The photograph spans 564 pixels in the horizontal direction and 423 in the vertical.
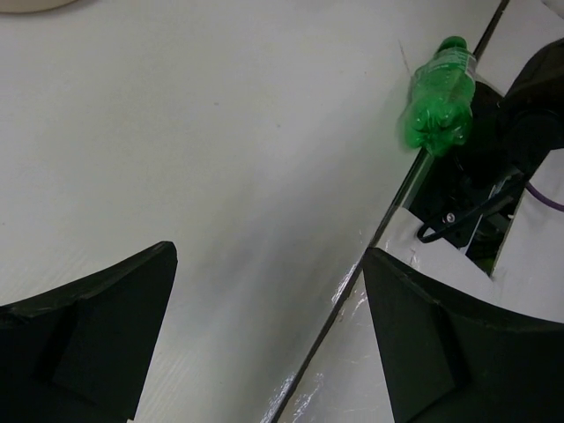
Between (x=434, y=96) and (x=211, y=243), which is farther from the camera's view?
(x=434, y=96)

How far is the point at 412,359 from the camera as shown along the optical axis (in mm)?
95

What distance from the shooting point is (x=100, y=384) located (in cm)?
9.0

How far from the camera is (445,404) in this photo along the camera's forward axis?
0.254 feet

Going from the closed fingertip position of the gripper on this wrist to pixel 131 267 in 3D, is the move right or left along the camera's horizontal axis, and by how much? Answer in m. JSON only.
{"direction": "left", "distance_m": 0.042}

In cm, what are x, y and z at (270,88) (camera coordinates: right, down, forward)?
(-1.2, -12.5, 34.3)

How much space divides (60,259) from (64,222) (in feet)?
0.095

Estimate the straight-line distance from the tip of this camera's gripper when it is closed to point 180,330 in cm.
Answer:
16.2

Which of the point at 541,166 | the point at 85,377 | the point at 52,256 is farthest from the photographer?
the point at 541,166

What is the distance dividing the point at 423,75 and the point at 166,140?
265 millimetres

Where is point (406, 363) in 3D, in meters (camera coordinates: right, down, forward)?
(0.036, 0.043, 0.099)

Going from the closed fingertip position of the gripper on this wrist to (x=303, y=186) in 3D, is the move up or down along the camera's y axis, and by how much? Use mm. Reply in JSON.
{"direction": "up", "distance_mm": 43}

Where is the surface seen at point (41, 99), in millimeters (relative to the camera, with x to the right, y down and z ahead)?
(-200, -96, 285)

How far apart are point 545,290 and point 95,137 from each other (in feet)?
1.566

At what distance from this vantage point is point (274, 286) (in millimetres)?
299

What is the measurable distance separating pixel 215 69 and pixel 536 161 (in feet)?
0.977

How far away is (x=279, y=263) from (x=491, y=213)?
0.250 m

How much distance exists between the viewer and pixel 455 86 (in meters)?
0.324

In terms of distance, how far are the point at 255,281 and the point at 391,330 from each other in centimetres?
19.4

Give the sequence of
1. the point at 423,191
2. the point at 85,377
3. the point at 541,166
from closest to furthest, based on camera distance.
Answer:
the point at 85,377
the point at 423,191
the point at 541,166

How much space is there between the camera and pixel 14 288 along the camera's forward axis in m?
0.250

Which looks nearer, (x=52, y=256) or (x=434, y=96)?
(x=52, y=256)

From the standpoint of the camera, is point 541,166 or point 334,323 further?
point 541,166

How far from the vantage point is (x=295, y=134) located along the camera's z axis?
1.111ft

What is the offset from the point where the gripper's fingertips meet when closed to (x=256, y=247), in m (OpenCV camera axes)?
(-0.016, 0.012, 0.154)

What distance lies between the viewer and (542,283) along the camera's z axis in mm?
377

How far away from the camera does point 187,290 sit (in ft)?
0.920
